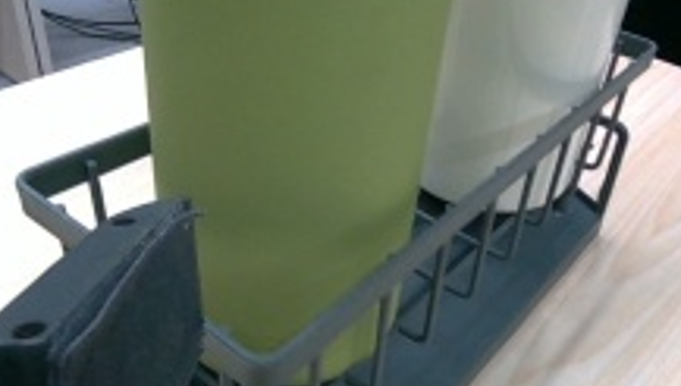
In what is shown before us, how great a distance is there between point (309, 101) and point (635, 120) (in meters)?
0.360

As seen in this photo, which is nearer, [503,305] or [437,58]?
[437,58]

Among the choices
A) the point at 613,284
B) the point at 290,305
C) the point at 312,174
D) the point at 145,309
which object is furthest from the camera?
the point at 613,284

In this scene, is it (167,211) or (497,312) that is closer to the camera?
(167,211)

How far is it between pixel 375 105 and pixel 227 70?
1.20 inches

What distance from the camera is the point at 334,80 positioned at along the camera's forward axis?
13.5cm

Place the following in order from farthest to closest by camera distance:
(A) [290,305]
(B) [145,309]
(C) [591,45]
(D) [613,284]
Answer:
(D) [613,284] → (C) [591,45] → (A) [290,305] → (B) [145,309]

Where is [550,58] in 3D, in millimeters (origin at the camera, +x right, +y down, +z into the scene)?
(72, -46, 225)

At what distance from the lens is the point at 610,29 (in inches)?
9.08

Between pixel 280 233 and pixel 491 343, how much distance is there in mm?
134

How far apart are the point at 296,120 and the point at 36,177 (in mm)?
82

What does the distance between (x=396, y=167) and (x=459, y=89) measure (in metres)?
0.089

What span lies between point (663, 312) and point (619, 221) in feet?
0.213

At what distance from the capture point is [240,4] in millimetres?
125

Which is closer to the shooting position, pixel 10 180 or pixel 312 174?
pixel 312 174

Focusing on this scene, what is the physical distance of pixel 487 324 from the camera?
0.264m

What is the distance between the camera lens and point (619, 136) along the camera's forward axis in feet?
0.994

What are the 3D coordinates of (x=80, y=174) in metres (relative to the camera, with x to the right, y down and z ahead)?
(-0.070, -0.005, 0.193)

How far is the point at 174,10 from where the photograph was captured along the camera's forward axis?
0.435 ft

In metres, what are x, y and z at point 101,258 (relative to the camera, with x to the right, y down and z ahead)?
(-0.027, 0.008, 0.082)

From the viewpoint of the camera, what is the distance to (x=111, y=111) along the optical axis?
1.359ft

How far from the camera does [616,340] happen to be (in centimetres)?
27.9

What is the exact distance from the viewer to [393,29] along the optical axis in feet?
0.438
